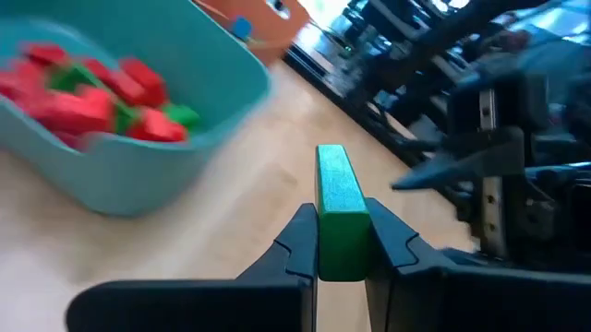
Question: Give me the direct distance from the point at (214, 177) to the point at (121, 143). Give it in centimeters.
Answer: approx 17.1 cm

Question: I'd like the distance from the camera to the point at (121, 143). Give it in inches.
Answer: Approximately 6.7 in.

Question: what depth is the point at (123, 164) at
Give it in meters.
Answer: It's 0.188 m away.

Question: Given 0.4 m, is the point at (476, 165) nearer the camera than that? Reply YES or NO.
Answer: YES

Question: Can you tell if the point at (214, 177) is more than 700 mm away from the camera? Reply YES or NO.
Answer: NO

